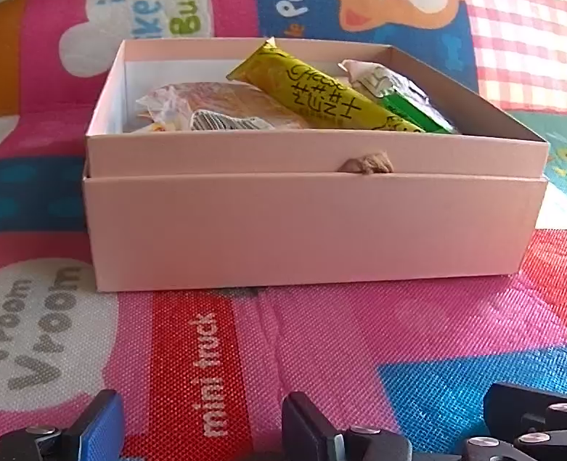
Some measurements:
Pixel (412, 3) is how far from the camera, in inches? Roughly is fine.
Around 18 in.
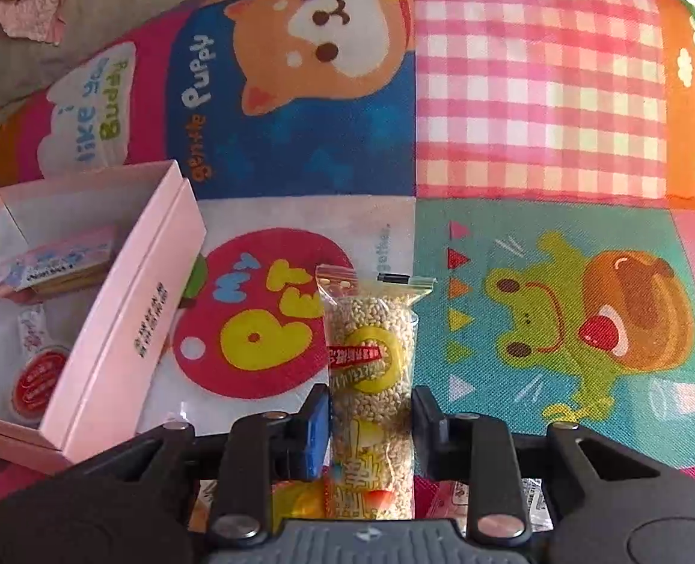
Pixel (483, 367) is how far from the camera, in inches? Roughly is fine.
Around 9 in.
